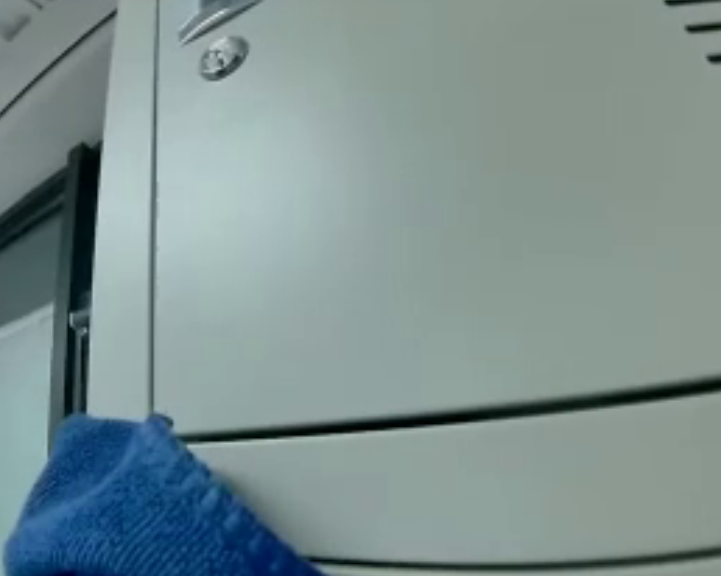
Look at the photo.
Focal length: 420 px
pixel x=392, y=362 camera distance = 10.5 centimeters
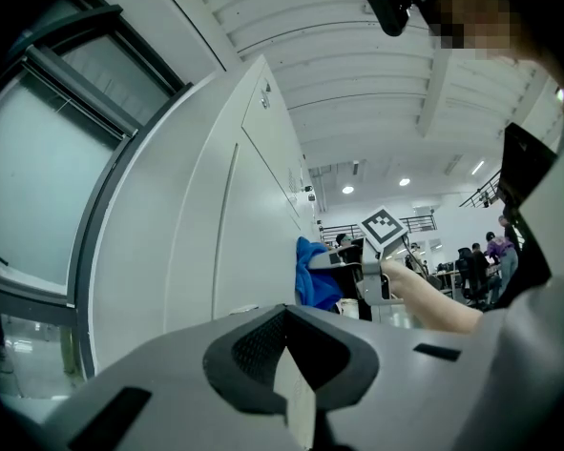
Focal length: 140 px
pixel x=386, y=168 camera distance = 398.2 centimeters
